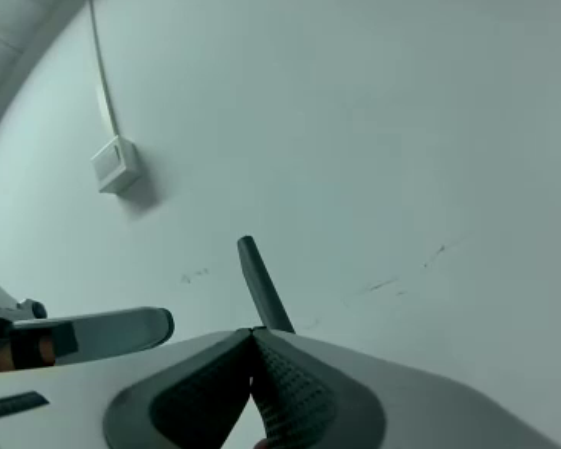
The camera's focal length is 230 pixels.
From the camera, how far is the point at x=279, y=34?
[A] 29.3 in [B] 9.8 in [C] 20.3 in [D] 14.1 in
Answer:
[D] 14.1 in
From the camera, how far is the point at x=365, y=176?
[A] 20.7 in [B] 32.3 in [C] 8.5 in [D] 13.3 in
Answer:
[D] 13.3 in
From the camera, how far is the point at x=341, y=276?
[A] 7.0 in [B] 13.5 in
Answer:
[B] 13.5 in
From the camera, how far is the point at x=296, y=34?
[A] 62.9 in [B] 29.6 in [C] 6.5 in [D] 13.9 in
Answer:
[D] 13.9 in
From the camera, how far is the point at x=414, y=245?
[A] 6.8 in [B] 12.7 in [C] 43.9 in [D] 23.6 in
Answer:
[B] 12.7 in
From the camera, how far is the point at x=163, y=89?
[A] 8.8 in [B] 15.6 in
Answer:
[B] 15.6 in
